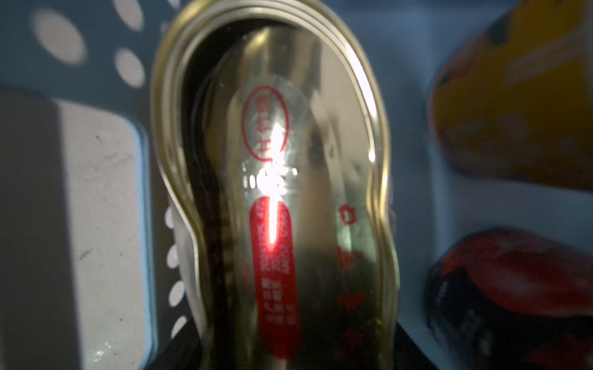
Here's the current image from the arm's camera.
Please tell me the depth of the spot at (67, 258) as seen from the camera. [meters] 0.138
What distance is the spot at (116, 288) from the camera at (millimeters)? 137
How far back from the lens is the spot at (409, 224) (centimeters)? 11.2
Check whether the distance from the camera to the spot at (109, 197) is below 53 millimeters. nope
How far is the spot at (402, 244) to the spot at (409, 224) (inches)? 0.4
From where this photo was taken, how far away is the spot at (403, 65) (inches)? 4.1
